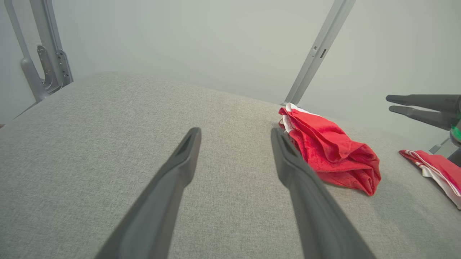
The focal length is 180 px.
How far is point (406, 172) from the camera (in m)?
0.39
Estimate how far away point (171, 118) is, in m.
0.33
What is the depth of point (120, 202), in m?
0.20
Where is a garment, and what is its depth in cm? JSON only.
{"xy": [331, 151], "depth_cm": 27.5}
